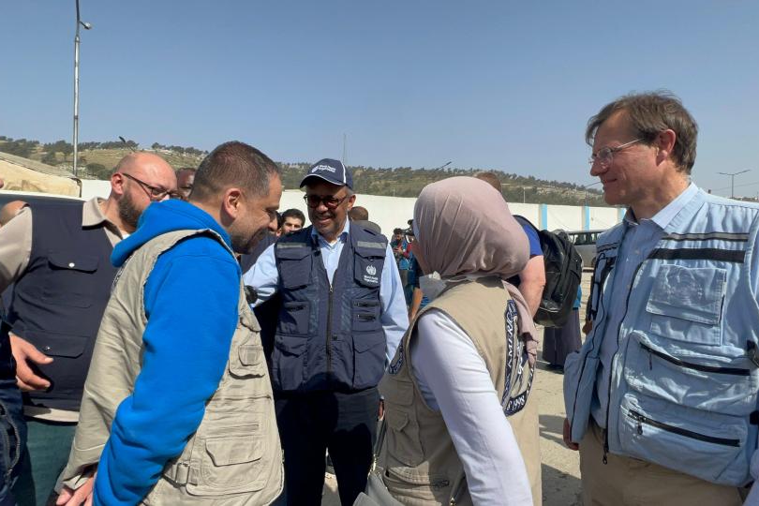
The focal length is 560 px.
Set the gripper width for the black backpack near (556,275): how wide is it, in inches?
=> approx. 11.1in
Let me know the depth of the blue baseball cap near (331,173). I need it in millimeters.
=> approx. 2065mm
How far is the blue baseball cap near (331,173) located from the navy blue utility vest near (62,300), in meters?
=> approx. 0.962m
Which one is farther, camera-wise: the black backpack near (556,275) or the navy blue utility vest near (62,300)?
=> the black backpack
